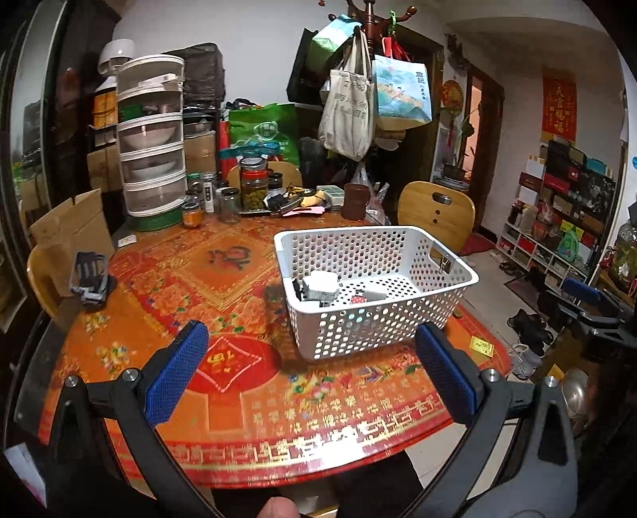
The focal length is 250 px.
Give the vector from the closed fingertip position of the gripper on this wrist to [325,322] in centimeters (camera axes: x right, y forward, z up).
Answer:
(1.8, 15.6, -5.1)

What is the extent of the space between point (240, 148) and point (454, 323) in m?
1.224

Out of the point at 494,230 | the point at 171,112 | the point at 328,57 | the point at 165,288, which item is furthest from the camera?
the point at 494,230

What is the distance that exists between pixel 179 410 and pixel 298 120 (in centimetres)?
156.6

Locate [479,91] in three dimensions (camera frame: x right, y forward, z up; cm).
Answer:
(231.4, 223.8, 219.4)

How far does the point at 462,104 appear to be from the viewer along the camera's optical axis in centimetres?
185.5

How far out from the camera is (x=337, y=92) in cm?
89.4

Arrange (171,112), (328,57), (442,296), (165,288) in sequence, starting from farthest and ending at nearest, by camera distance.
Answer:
(328,57) > (171,112) > (165,288) > (442,296)

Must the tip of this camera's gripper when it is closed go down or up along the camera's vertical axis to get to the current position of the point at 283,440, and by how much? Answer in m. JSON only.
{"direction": "down", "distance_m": 0.196}

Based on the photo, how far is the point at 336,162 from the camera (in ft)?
4.268

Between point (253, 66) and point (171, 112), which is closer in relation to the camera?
point (171, 112)

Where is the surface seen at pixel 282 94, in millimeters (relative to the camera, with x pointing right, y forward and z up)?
(-192, 1390, 1045)

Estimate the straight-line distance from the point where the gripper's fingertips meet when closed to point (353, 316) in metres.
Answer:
0.174

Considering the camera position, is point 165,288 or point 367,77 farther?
point 367,77

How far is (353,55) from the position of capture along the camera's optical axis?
0.823 m

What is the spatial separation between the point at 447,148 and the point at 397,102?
1.684m

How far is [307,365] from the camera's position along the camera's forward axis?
0.341m

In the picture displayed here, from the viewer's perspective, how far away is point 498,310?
154.7 cm

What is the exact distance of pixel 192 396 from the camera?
0.885 feet

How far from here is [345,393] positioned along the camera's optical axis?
0.976 ft

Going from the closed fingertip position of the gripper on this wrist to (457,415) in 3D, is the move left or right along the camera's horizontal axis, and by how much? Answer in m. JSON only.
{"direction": "right", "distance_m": 0.052}

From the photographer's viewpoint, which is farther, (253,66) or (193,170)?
(253,66)

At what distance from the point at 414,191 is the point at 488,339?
36.14 inches

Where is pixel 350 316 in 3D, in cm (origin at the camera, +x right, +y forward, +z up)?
(4.9, 29.1, -8.0)

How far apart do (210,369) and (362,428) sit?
233 mm

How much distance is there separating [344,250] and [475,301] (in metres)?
1.776

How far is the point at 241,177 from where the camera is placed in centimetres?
80.1
